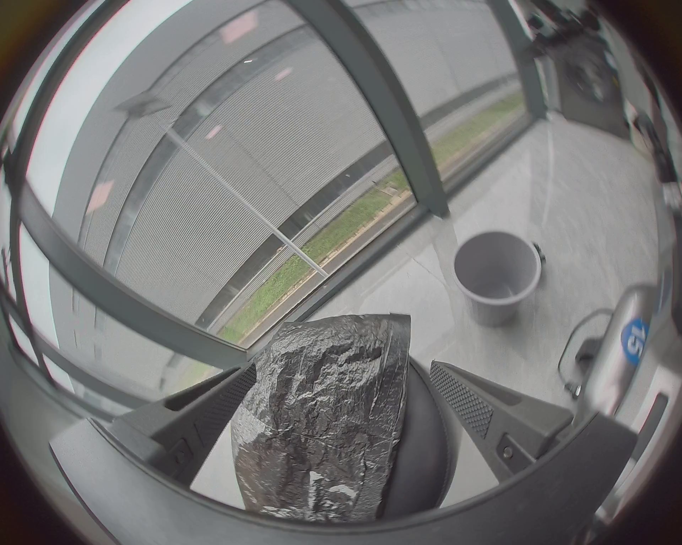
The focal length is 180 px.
Q1. Point (248, 253) or point (444, 281), farther from camera? Answer in JSON.
A1. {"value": "point (248, 253)"}

Q2. Which is further off, point (342, 178) or point (444, 295)? Answer in JSON.
A2. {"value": "point (342, 178)"}

Q3. Find the distance between point (188, 314) and the camera. Measure in centimeters. Answer in JSON.
A3. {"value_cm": 82.0}

Q4. How far back from the lens is point (205, 169)? Measure in centimeters. Answer in JSON.
A4. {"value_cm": 53.8}

Q5. Depth estimate for point (479, 358), please. Measure in centimeters. Answer in JSON.
A5. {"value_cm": 45.7}

Q6. Distance from point (444, 281) to point (205, 169)? Measure in centimeters. Answer in JSON.
A6. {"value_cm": 102.0}

Q7. How far apart, point to point, are point (342, 178) and point (248, 253)? Measure in centimeters. Answer in JSON.
A7. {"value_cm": 53.5}

Q8. Measure the straight-line distance from point (188, 314) to point (479, 358). Measure in centimeters. Answer in JSON.
A8. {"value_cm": 131.6}

